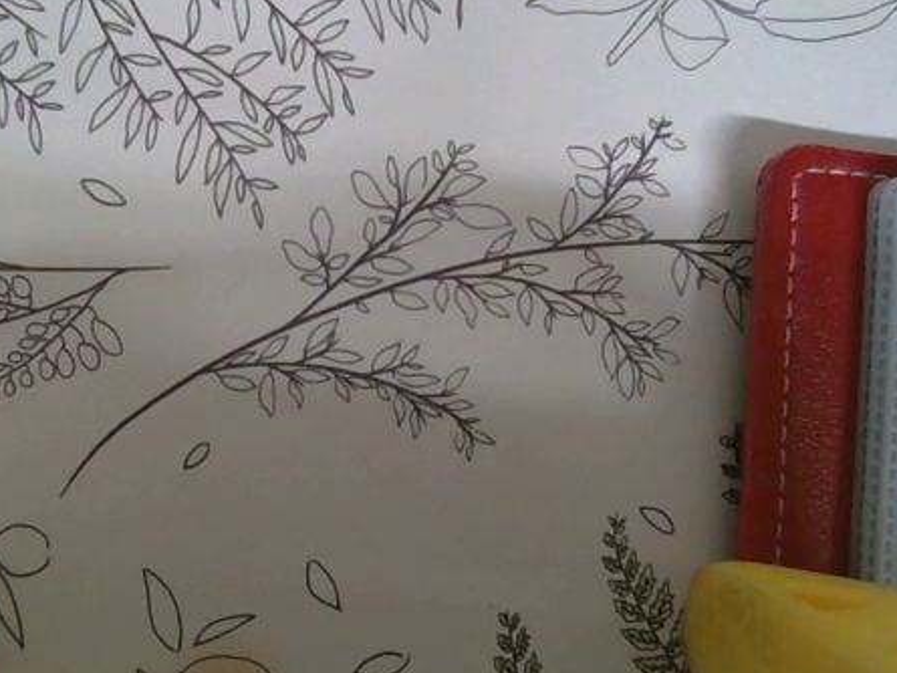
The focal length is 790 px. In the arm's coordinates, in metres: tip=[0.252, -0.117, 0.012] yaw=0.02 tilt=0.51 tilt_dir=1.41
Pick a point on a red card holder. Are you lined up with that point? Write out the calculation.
Red card holder: at (811, 196)
Spot straight below the gripper: (354, 588)
Offset right in the picture ≈ 0.055 m
Offset up in the picture ≈ 0.047 m
Picture right, in the arm's axes = (cos(yaw), sin(yaw)) = (cos(0.02), sin(0.02)) = (1.000, 0.020)
Picture up, in the arm's axes = (-sin(yaw), cos(yaw)) = (-0.020, 1.000)
Move = offset right · picture right + offset up · picture up = 0.055 · (1.000, 0.020) + 0.047 · (-0.020, 1.000) = (0.054, 0.048) m
Goal = tip + move = (0.252, -0.117) + (0.054, 0.048) = (0.306, -0.069) m
Length of the move = √(0.054² + 0.048²) = 0.072 m
Lined up (within 0.02 m)? 0.072 ≥ 0.02, so no
